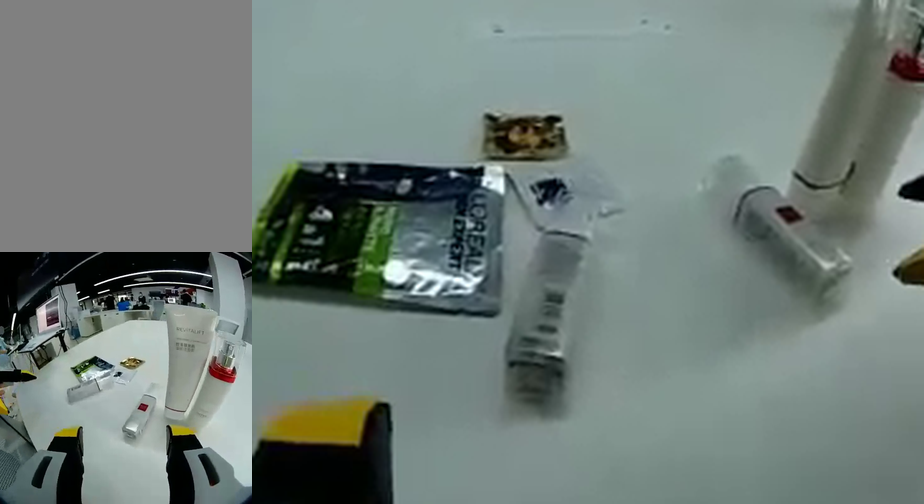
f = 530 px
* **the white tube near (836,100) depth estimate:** 297 millimeters
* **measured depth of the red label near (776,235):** 312 millimeters
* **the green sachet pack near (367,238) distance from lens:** 291 millimeters
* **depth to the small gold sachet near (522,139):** 392 millimeters
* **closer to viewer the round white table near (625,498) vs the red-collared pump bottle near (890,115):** the round white table
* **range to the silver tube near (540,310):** 239 millimeters
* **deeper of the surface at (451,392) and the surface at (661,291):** the surface at (661,291)
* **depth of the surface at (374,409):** 103 millimeters
